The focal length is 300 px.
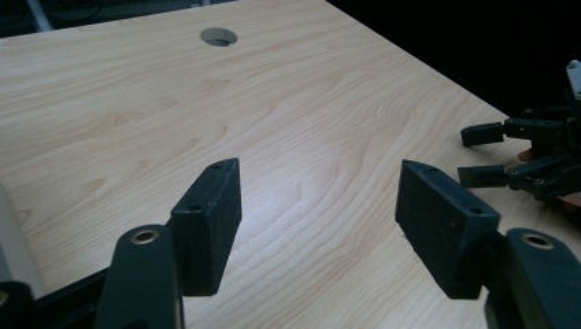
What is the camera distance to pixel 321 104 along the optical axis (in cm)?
35.1

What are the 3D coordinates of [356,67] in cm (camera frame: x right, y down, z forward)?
(9.3, -13.7, 41.9)

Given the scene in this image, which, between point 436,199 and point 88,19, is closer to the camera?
point 436,199

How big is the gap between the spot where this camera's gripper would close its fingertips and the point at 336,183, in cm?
17.0

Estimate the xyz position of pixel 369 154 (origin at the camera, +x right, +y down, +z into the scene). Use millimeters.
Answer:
(82, -11, 313)

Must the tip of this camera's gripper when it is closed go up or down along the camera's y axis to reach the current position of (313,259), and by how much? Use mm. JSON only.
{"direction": "down", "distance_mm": 65}

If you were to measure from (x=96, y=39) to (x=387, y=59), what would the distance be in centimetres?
39.0

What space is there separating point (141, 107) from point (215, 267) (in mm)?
271

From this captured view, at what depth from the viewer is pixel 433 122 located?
1.212 ft

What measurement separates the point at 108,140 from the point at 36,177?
0.059 m

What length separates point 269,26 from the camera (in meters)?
0.446

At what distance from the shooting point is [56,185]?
0.229m

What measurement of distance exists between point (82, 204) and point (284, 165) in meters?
0.165

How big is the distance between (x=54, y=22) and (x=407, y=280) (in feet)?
6.012

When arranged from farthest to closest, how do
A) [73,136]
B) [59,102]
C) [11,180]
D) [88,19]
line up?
[88,19], [59,102], [73,136], [11,180]

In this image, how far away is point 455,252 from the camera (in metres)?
0.071

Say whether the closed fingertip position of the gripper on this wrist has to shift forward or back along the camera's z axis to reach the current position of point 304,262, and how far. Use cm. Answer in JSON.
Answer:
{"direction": "forward", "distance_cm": 11.3}

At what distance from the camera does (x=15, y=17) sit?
53.53 inches

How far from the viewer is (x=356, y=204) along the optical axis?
26.8 cm

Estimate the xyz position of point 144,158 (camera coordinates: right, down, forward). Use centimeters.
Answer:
(-12.8, -0.6, 25.9)

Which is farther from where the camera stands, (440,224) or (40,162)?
(40,162)

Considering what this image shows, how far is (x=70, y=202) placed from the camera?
22.2 cm

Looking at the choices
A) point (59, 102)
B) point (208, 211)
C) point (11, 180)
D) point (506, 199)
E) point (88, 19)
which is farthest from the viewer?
point (88, 19)

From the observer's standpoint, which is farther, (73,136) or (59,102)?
(59,102)

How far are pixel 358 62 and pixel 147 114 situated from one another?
292 mm

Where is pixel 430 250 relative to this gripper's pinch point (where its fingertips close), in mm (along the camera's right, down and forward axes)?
(29, 16, -33)

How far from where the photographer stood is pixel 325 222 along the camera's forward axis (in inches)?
9.88
